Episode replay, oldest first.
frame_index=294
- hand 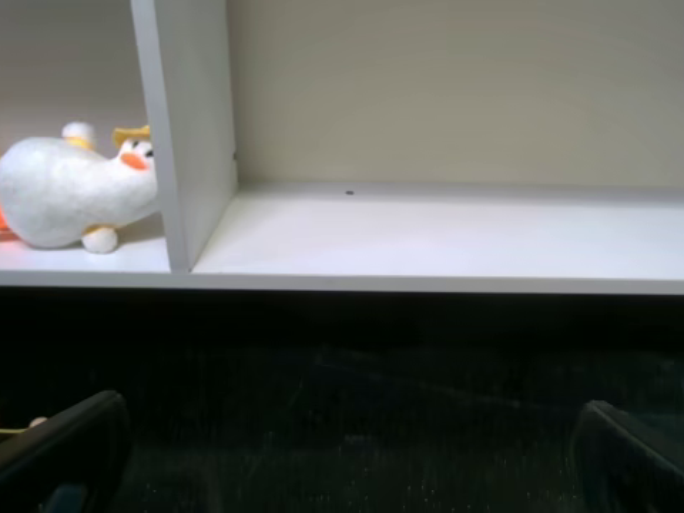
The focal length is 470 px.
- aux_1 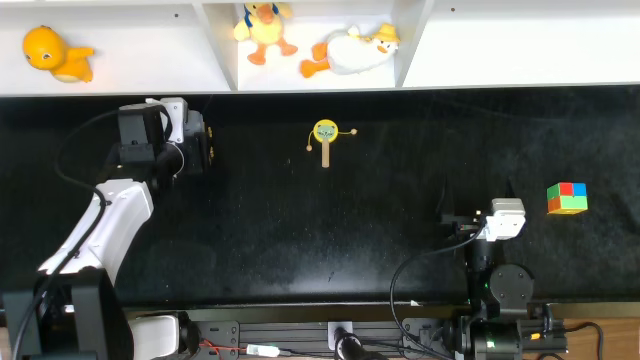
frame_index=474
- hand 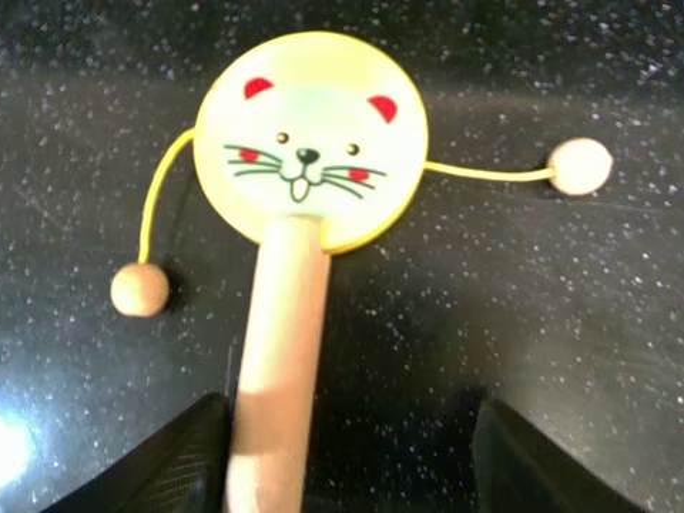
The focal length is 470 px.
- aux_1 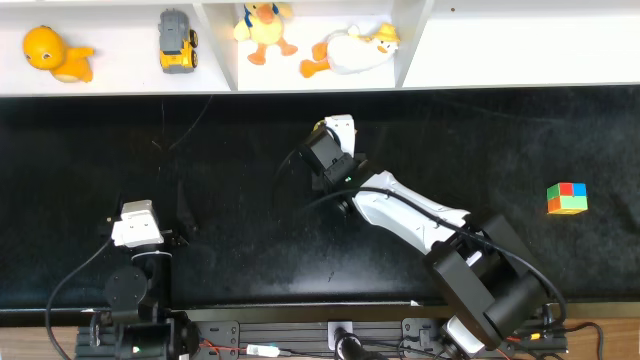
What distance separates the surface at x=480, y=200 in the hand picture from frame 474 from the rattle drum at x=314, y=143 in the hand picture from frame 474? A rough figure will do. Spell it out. four centimetres
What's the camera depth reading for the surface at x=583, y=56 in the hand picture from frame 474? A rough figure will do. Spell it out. ten centimetres
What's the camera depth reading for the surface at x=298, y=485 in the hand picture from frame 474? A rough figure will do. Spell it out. eight centimetres
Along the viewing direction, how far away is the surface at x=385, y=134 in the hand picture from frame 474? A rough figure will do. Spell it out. eight centimetres
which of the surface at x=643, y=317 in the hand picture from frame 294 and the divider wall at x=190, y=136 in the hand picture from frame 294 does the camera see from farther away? the surface at x=643, y=317 in the hand picture from frame 294
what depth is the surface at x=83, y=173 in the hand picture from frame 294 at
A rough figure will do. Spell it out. thirty-three centimetres
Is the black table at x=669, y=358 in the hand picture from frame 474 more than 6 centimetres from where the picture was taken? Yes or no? yes
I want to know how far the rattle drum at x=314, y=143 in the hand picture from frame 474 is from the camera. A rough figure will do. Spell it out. eight centimetres
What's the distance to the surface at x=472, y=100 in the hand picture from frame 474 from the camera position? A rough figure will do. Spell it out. ten centimetres
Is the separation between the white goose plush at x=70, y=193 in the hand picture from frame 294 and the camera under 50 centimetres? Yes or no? yes
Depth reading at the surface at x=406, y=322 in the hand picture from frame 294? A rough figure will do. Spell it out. forty-three centimetres
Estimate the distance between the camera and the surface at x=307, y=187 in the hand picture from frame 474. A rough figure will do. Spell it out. eight centimetres
